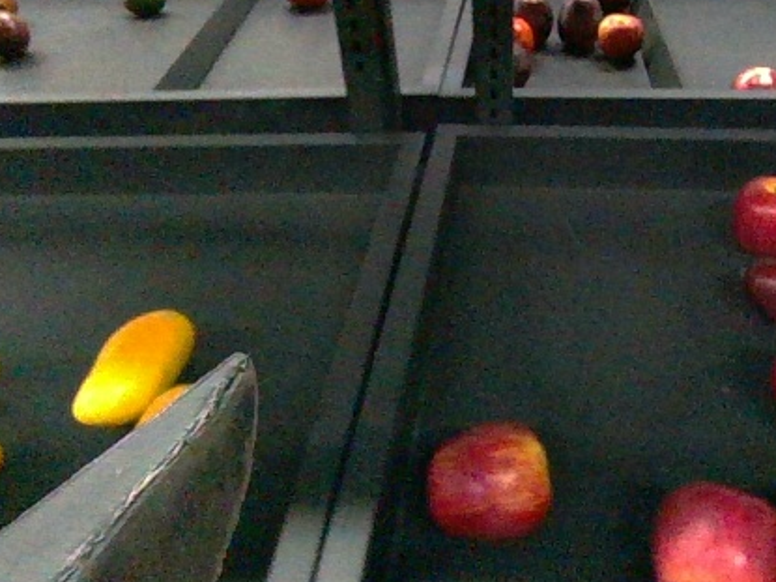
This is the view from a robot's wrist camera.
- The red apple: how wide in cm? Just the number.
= 8.3
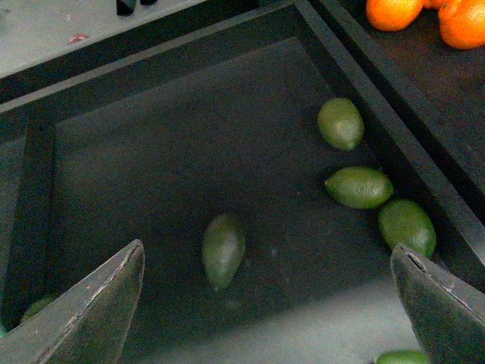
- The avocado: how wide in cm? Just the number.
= 6.2
